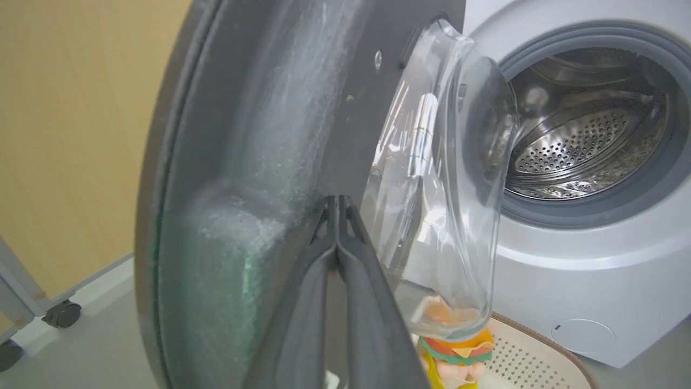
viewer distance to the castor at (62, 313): 64.0 cm
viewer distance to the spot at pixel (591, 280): 48.1 cm
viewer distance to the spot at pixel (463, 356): 44.9 cm
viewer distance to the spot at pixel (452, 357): 45.5 cm
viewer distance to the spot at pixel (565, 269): 49.6 cm
